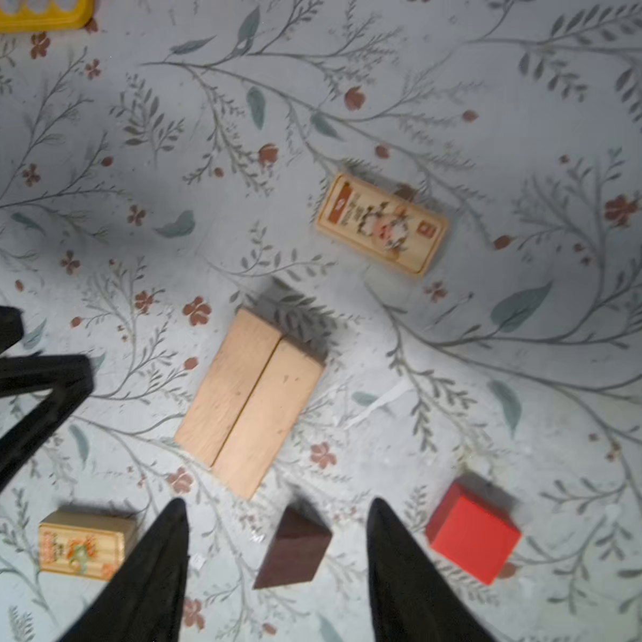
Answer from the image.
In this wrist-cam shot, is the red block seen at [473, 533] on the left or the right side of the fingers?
right
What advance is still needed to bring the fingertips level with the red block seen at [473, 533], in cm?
4.5
